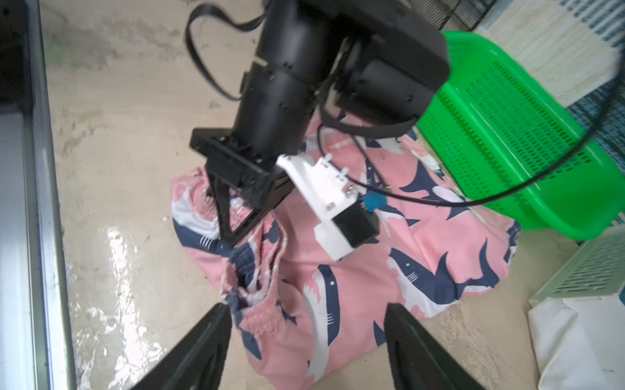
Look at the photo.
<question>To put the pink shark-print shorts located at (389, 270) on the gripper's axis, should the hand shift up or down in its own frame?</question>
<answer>Move down.</answer>
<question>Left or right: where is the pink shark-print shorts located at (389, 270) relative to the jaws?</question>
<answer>Right for the pink shark-print shorts located at (389, 270).</answer>
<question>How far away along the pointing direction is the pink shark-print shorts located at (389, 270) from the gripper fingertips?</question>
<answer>Approx. 0.132 m.</answer>
